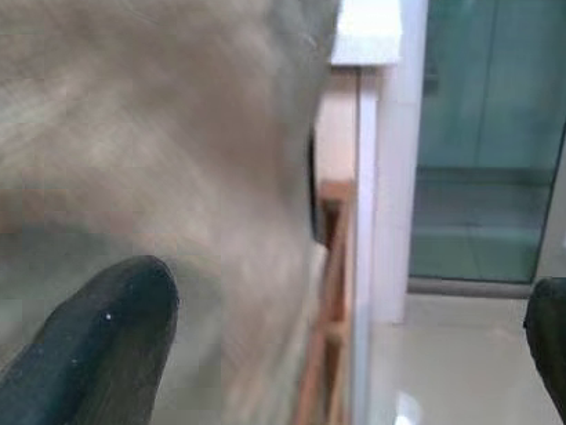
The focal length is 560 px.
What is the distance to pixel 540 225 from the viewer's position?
1167mm

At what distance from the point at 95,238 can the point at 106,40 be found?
0.127 feet

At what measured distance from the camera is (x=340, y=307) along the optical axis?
706 millimetres

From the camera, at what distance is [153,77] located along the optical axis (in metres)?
0.129

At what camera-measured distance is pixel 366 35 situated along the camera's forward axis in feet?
1.849

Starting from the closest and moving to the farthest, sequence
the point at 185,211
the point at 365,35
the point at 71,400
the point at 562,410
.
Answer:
the point at 71,400
the point at 562,410
the point at 185,211
the point at 365,35

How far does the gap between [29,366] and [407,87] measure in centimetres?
98.4

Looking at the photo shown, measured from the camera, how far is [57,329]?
0.073m

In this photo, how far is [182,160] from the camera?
0.147 meters

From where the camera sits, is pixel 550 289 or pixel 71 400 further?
pixel 550 289

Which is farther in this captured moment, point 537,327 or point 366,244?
point 366,244

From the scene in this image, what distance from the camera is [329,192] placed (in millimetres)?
606

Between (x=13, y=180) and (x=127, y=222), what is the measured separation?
0.031 metres

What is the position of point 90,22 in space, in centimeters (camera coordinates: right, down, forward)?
(-3.5, -3.4, 10.5)

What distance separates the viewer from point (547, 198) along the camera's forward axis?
3.734 ft

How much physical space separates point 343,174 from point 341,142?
0.037 meters

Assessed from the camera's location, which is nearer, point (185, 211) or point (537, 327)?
point (537, 327)

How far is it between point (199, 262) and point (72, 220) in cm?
5.5

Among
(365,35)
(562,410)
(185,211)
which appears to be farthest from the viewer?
(365,35)

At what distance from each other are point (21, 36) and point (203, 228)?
0.080 metres

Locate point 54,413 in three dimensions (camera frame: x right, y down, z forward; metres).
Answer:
(-0.025, 0.022, 0.061)

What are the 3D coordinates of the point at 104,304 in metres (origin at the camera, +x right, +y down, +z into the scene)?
(-0.025, 0.013, 0.079)

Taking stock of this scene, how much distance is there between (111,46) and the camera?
112mm
